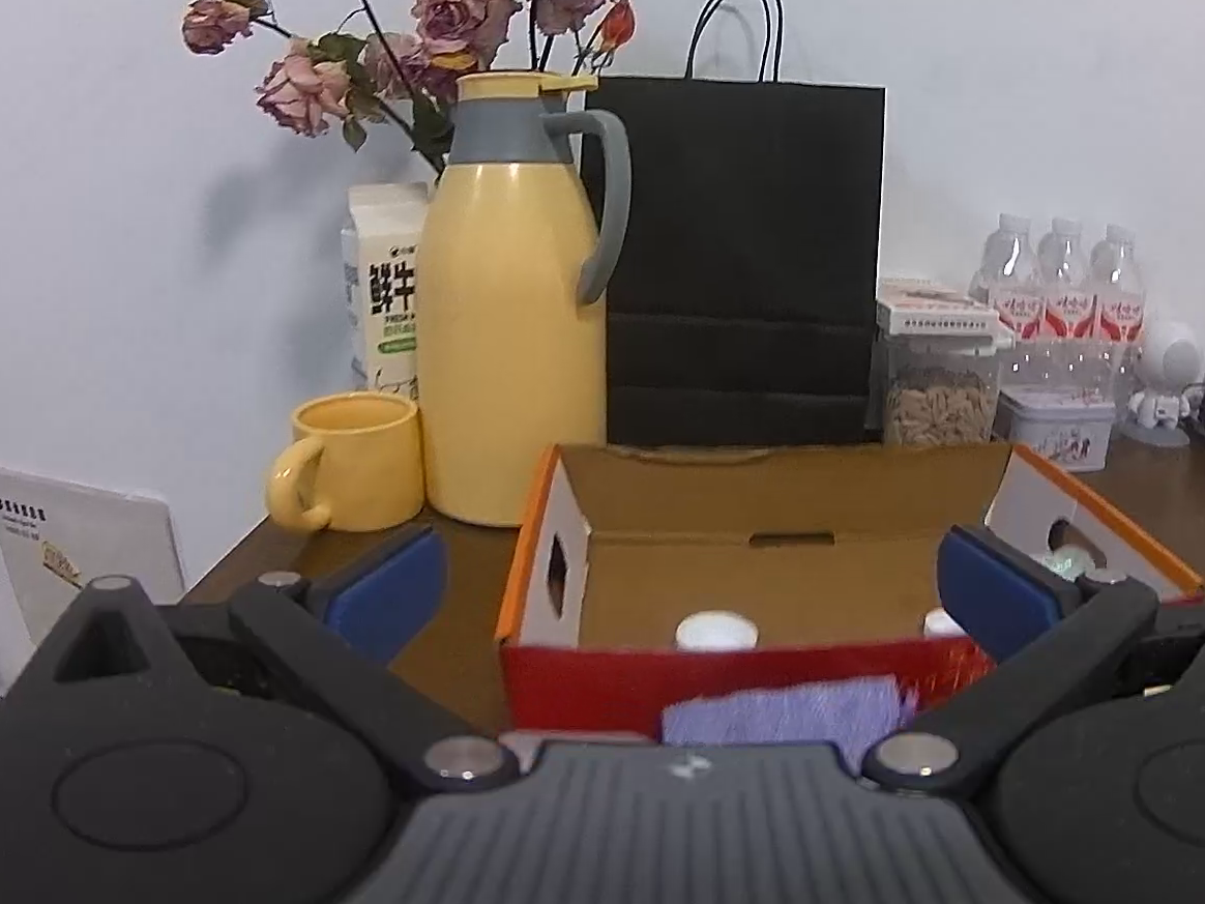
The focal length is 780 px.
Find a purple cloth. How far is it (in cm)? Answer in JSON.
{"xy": [782, 722], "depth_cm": 25.5}
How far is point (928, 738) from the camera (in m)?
0.062
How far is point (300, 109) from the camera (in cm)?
49.7
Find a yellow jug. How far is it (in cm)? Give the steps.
Position in the image: (512, 323)
Edges: (493, 526), (538, 73)
Span in pixels = sqrt((538 - 493)**2 + (526 - 73)**2) = 455 px
Physical span ~ 31.6 cm
Distance = focal length * physical span / span in pixels = 780 * 31.6 / 455 = 54.2 cm
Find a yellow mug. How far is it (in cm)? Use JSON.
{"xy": [357, 463], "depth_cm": 49.2}
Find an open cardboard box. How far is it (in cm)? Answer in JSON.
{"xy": [585, 675], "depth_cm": 27.7}
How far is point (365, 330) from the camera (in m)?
0.581
